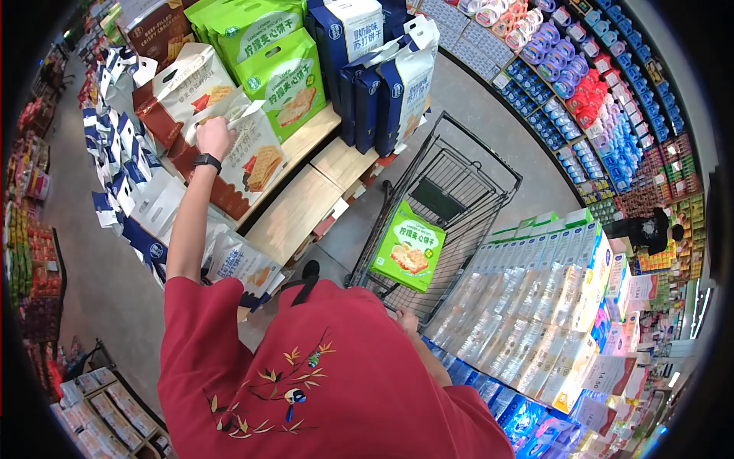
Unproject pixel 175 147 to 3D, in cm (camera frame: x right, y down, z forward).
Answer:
(-50.0, -20.8, 44.8)

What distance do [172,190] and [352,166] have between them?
0.72 meters

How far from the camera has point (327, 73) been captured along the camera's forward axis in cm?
68.6

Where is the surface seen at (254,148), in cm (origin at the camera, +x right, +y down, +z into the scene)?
(-32.5, -23.0, 61.6)

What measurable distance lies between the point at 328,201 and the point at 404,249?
1.313 feet

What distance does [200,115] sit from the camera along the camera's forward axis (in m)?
0.46

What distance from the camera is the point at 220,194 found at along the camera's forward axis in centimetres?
59.3

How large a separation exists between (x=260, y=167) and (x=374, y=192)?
1.16 m

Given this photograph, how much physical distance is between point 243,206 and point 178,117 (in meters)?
0.37

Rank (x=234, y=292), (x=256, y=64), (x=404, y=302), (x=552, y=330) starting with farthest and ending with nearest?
(x=404, y=302), (x=552, y=330), (x=256, y=64), (x=234, y=292)

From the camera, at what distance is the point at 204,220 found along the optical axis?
1.207 feet

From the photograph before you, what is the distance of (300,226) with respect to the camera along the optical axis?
898 mm

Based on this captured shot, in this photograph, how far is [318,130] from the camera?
2.780ft

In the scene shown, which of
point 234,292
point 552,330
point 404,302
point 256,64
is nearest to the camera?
point 234,292

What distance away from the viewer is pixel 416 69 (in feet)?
2.25

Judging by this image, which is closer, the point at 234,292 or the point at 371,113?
the point at 234,292

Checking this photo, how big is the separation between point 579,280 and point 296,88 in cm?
129.7

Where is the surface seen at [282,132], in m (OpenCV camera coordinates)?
(-0.297, -0.341, 0.767)

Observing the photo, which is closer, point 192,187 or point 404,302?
point 192,187

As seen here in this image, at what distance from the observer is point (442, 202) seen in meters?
1.16

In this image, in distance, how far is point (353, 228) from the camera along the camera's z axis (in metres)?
1.74

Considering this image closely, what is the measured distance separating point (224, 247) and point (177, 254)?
0.30m

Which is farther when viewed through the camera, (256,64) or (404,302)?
(404,302)
